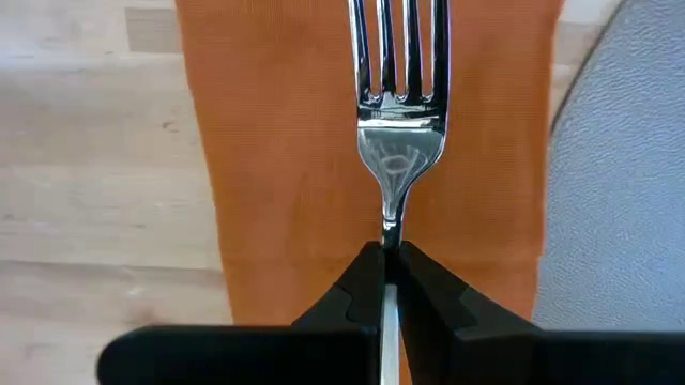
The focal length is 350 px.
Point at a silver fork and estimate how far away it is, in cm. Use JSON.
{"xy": [400, 119], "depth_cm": 9.9}
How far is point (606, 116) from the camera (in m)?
0.126
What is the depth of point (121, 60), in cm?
13.0
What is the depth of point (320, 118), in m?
0.116
